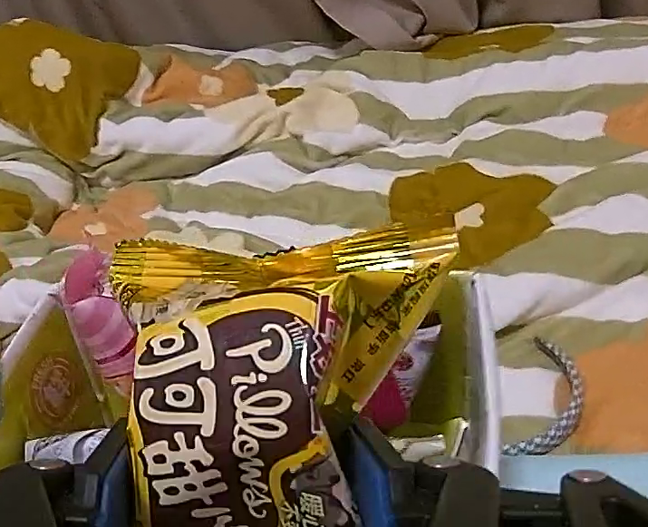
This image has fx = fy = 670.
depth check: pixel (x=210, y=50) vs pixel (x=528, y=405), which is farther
pixel (x=210, y=50)

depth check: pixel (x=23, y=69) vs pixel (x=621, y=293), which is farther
pixel (x=23, y=69)

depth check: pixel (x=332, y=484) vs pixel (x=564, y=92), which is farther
pixel (x=564, y=92)

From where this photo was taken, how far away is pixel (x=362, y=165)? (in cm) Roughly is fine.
97

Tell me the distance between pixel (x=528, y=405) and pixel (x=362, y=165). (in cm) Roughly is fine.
47

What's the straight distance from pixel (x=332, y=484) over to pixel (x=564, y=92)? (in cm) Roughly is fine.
99

